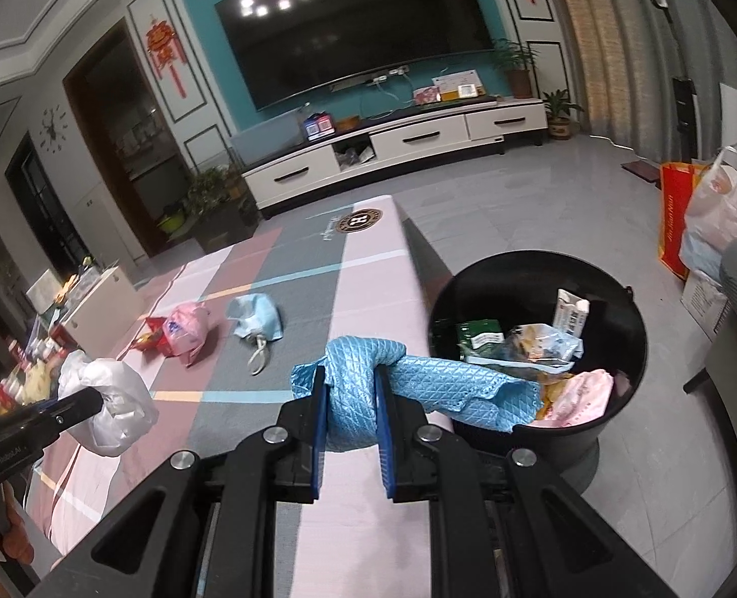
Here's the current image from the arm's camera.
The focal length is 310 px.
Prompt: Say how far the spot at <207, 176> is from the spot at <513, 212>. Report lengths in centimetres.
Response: 191.1 cm

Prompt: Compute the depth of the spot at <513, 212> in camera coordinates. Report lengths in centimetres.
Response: 119.4 cm

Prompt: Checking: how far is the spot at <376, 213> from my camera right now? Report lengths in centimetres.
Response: 53.1 cm

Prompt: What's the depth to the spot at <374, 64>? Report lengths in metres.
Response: 1.581 m

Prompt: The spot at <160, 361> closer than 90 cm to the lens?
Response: yes

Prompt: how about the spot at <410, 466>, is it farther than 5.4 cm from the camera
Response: yes

